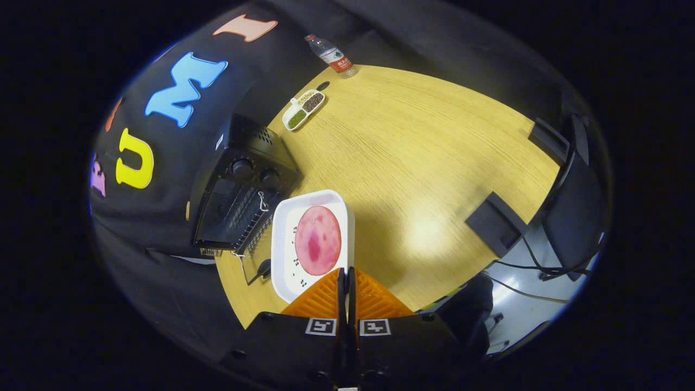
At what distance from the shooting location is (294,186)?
0.40 m

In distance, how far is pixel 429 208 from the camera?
21.2cm

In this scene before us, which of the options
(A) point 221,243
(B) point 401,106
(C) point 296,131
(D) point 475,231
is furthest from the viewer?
(C) point 296,131

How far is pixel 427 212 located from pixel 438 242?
0.05m

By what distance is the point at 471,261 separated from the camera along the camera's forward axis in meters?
0.16

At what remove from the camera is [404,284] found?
19.6 cm

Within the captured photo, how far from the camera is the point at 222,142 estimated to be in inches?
9.84

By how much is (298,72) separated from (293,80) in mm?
52

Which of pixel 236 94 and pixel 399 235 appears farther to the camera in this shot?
pixel 236 94

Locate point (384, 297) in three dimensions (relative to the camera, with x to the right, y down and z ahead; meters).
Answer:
(0.020, 0.072, 0.092)

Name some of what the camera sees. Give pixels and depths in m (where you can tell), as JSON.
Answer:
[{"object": "tray", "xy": [283, 238], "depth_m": 0.223}, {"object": "food", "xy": [318, 239]}]

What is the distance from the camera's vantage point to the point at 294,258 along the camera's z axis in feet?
0.67

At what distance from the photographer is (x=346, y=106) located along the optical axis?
1.292ft

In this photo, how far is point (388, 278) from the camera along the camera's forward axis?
0.696 feet

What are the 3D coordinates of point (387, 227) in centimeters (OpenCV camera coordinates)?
(4.9, 4.7, 24.1)

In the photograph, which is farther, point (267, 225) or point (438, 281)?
point (267, 225)

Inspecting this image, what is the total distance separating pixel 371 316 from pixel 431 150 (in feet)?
0.81

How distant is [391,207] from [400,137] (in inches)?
5.51
